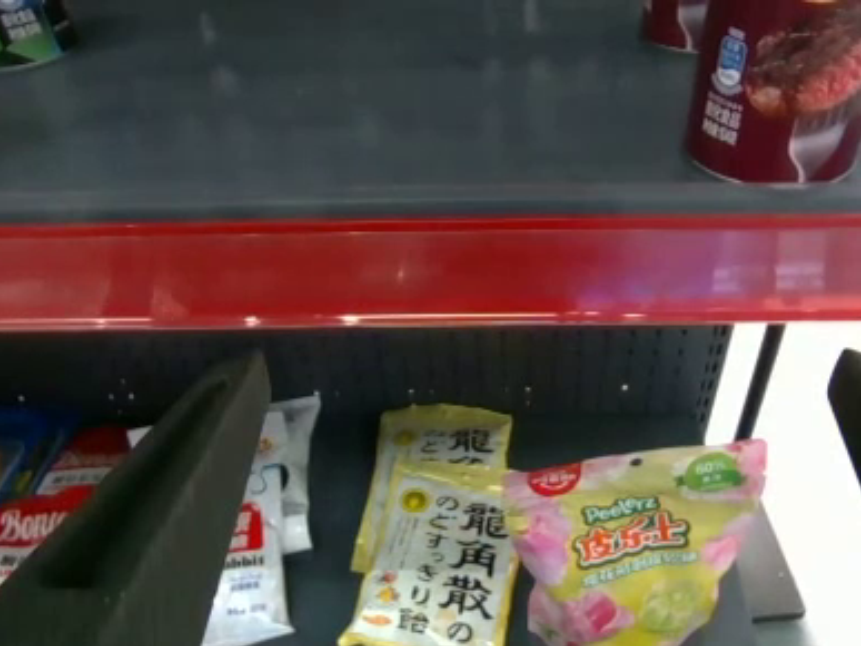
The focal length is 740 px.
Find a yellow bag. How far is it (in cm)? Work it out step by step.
Pixel: (437, 555)
Edges: (379, 552), (512, 577)
Apparent size = sqrt((512 - 379)^2 + (577 - 552)^2) = 135 px
Physical size: about 11.6 cm
Depth = focal length * physical size / apparent size = 740 * 11.6 / 135 = 63.6 cm
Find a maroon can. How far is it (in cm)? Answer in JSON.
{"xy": [793, 81], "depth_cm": 24.7}
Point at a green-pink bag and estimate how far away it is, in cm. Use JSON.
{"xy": [637, 546], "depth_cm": 52.2}
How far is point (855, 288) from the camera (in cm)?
27.5
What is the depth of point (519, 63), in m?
0.371
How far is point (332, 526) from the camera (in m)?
0.683
